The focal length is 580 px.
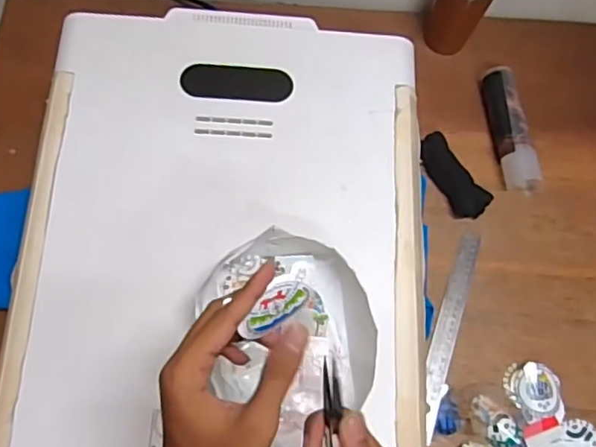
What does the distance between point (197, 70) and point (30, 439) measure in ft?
1.346

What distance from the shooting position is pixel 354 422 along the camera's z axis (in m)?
0.356

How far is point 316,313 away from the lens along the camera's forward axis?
0.545 m

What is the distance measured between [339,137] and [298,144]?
0.045 meters

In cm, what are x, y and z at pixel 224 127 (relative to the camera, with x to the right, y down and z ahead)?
(-7.9, -10.4, 63.0)

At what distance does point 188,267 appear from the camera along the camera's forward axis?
23.28 inches

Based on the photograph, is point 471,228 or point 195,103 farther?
point 471,228

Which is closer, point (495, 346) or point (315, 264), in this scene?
point (315, 264)

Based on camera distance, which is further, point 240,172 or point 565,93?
point 565,93

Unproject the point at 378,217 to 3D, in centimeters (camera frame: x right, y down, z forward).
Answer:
(8.4, -0.6, 60.5)

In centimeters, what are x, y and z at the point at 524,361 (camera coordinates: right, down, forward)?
(28.7, 17.5, 73.0)

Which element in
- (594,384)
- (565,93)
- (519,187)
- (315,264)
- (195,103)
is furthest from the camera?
(565,93)

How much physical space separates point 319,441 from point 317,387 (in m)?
0.164

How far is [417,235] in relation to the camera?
61.0cm

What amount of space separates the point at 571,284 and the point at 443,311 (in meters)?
0.180

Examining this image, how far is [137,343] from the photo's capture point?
568 mm

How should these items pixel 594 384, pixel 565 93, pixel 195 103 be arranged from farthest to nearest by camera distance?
pixel 565 93 → pixel 594 384 → pixel 195 103

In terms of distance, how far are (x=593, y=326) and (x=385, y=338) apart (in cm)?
35.3

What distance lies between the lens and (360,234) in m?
0.600

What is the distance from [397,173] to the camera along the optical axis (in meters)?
0.623

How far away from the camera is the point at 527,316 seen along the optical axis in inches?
29.61

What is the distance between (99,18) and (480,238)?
54.5cm

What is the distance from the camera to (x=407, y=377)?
551mm
